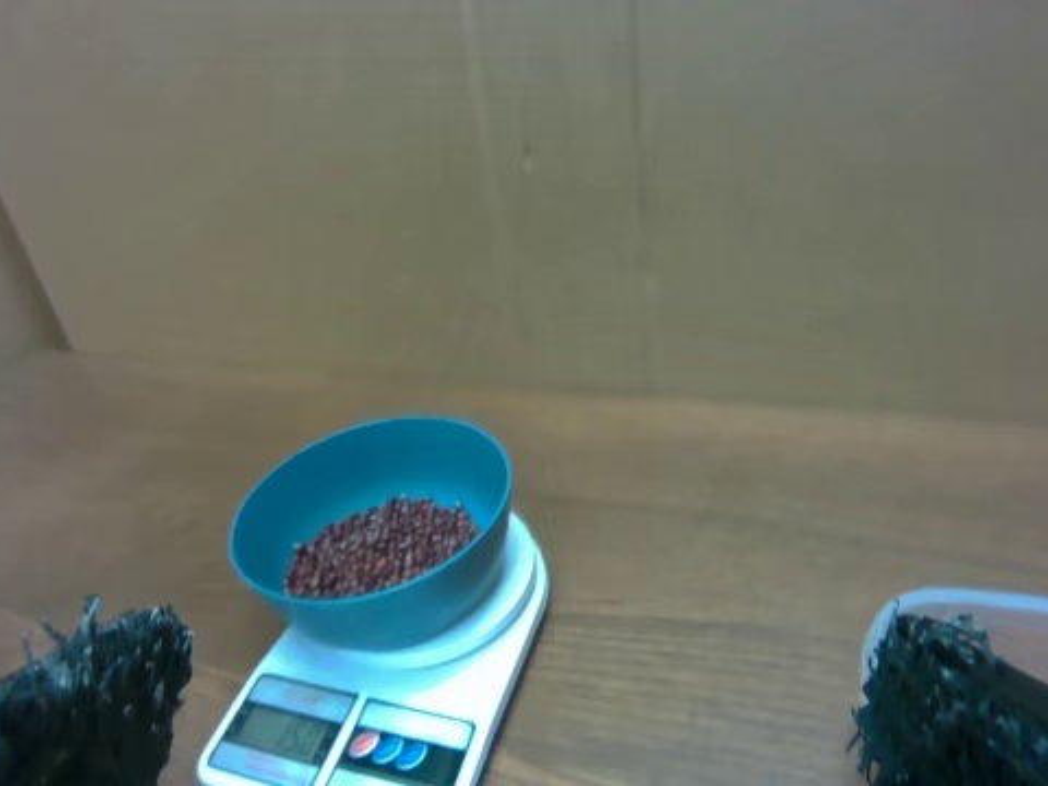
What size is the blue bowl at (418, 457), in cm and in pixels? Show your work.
Real size ≈ 16.4 cm
Edges: (230, 533), (505, 533)
Apparent size = 505 − 230 = 275 px
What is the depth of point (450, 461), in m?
0.50
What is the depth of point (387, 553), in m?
0.45
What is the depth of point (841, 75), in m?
0.49
